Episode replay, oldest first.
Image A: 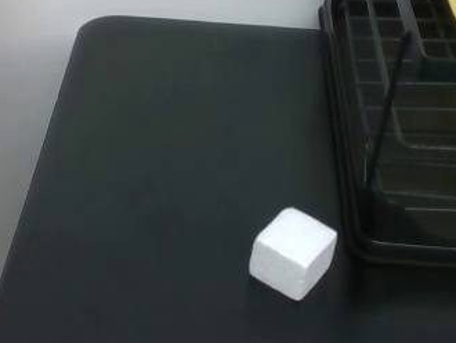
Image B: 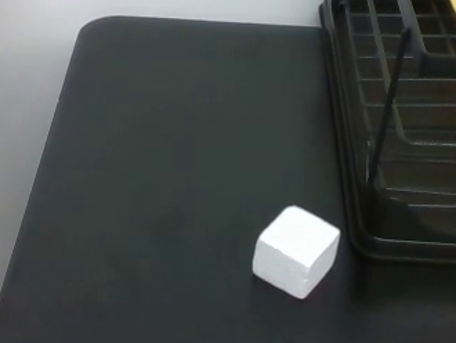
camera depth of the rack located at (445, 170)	54.1 cm.
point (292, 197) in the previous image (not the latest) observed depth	52.1 cm.
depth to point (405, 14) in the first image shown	43.7 cm.
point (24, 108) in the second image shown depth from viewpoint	76.4 cm.
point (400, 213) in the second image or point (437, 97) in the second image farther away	Point (437, 97) in the second image.
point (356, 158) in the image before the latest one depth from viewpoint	51.8 cm.
